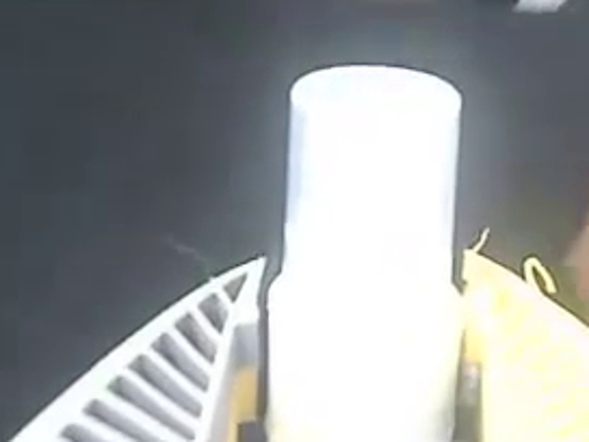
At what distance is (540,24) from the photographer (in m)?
0.567

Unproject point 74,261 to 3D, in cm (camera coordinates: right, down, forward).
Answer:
(-8.7, 1.5, 40.7)

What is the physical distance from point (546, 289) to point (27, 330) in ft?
0.698

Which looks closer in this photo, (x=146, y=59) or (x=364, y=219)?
(x=364, y=219)

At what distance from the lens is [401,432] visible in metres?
0.119

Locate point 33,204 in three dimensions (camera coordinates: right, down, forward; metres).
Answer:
(-0.108, -0.007, 0.427)

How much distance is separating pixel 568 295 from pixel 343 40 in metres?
0.196

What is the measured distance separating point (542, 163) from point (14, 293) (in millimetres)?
252

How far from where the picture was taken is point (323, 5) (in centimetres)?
55.6

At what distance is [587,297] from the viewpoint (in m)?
0.418

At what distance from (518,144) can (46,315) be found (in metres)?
0.241

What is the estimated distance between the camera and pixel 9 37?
0.503 metres

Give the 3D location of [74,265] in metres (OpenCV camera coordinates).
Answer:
(-0.086, 0.017, 0.407)

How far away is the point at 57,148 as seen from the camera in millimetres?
451

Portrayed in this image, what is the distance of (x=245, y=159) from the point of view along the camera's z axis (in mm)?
459

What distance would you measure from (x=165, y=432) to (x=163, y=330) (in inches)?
0.67

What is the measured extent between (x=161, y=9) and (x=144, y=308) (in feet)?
0.670

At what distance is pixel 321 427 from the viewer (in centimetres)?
11.9

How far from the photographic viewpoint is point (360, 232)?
0.365ft
